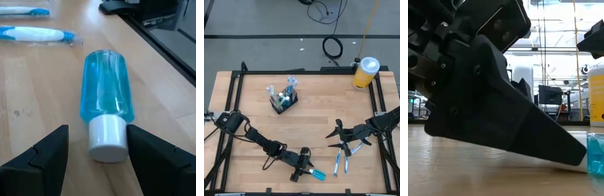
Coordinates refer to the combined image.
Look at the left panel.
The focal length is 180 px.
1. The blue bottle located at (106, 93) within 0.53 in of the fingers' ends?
no
